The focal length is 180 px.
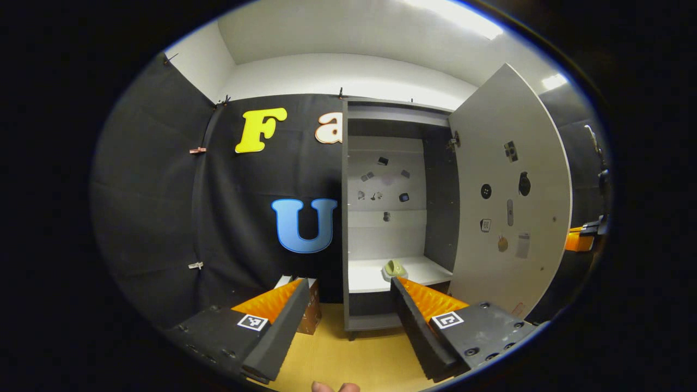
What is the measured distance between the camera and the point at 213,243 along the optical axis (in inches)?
28.02

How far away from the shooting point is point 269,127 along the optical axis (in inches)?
33.14

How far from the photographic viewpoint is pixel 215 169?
734 mm

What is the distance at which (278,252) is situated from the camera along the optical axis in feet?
2.674

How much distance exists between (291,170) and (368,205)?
0.449 metres

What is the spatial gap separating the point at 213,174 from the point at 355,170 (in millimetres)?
760

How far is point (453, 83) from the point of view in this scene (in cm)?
106.3

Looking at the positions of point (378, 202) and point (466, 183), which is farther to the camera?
point (378, 202)

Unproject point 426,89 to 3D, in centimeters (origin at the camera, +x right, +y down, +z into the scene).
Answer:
(61.9, -97.9, 101.2)

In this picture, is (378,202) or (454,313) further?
(378,202)

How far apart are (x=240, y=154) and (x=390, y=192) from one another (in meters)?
0.807

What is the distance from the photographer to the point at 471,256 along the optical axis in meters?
0.381

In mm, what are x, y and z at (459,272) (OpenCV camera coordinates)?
(349, 263, 417)

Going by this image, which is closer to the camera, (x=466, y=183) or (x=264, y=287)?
(x=466, y=183)

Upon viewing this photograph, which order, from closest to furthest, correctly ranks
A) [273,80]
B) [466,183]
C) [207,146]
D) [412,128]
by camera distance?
[466,183]
[412,128]
[207,146]
[273,80]

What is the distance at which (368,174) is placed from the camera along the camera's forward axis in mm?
776

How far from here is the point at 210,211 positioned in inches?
28.47

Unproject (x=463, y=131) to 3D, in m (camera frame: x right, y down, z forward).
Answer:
(0.373, -0.244, 0.430)

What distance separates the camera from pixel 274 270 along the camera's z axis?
800 mm

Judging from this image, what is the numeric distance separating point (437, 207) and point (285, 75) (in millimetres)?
1371

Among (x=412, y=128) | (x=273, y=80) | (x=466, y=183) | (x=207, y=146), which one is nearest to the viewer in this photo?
(x=466, y=183)

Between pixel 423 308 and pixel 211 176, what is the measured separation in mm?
1040

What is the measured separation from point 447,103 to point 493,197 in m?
1.163
